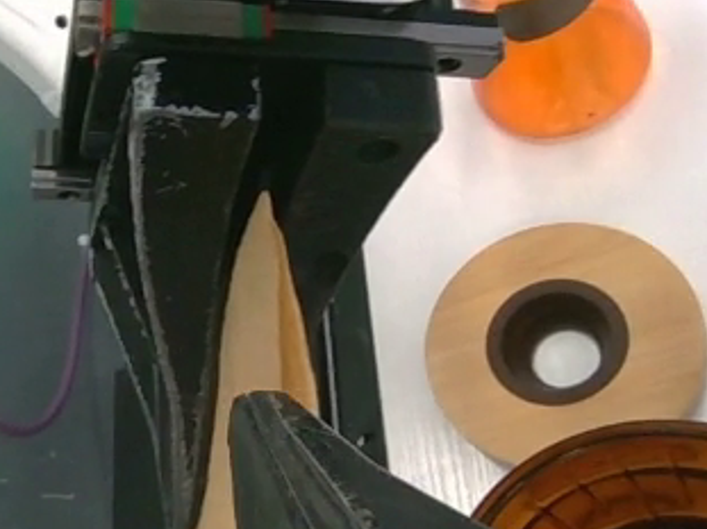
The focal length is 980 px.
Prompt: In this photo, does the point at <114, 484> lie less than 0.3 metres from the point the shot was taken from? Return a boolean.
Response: False

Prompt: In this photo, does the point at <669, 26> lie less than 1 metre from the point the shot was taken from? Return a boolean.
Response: True

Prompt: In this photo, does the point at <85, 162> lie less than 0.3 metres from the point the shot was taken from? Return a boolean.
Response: True

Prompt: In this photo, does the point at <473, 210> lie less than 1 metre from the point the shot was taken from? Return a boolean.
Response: True

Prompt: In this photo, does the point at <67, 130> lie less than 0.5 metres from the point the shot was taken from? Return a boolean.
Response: True

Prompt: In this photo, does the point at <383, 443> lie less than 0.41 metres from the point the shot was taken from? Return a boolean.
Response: False

